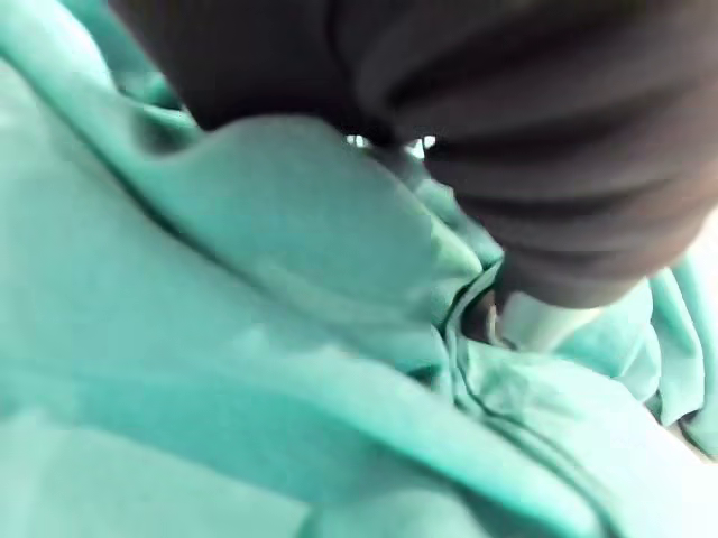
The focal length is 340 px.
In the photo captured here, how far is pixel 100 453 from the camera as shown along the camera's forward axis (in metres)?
0.07

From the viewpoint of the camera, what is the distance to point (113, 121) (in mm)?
83

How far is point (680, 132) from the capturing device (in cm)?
7.4

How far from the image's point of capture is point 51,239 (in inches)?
3.03

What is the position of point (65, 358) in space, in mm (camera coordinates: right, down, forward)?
(-68, 18, 76)

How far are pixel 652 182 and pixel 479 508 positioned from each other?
0.09m

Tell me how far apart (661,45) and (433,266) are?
0.05 m

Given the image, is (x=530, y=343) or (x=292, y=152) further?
(x=530, y=343)

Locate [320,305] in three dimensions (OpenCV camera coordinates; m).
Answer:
(-0.011, 0.006, 0.078)

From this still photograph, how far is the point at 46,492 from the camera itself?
65mm

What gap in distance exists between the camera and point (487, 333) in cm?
9.5

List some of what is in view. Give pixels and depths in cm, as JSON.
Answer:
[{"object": "green cloth", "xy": [282, 370], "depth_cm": 7.0}]

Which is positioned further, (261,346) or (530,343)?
(530,343)

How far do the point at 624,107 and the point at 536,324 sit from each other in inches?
1.96

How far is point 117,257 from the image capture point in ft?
0.26

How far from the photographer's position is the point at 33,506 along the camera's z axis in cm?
6.2

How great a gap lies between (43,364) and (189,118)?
0.206 ft
